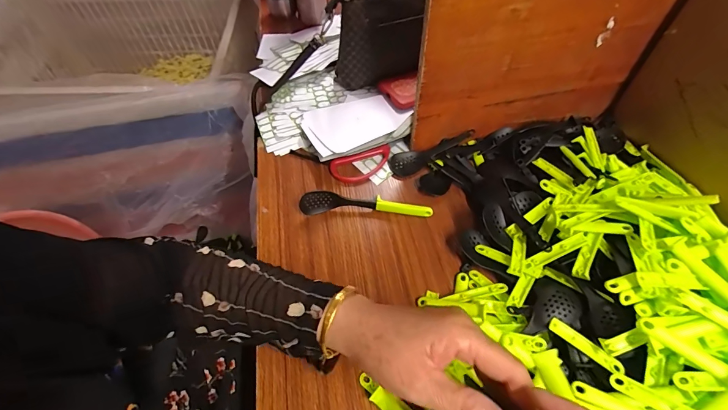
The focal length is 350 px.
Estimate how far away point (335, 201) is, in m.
0.459
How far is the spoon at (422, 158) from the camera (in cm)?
51.9
